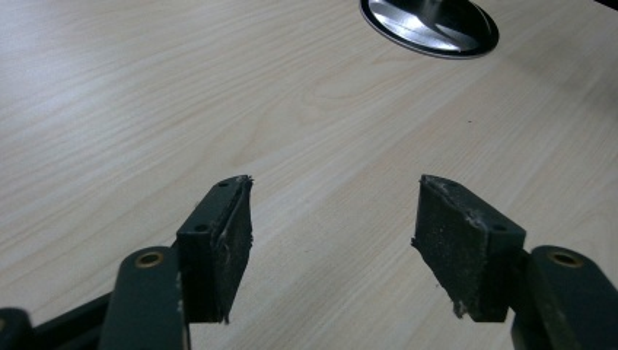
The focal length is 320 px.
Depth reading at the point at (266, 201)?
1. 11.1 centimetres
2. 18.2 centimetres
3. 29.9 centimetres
2
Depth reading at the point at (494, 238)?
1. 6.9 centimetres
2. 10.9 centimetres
1
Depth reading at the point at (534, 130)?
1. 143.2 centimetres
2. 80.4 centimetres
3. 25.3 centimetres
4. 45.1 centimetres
3
